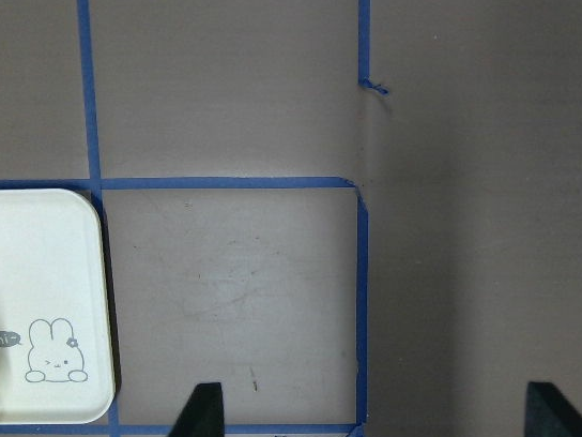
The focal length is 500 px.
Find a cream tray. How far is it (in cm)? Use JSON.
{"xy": [50, 266], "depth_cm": 45.7}
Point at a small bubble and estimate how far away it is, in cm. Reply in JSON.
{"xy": [6, 336], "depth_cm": 46.7}
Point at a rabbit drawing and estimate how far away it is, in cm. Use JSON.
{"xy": [52, 349], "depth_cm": 46.9}
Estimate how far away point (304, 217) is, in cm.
45.2
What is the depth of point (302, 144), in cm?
44.2
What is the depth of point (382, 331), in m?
0.469
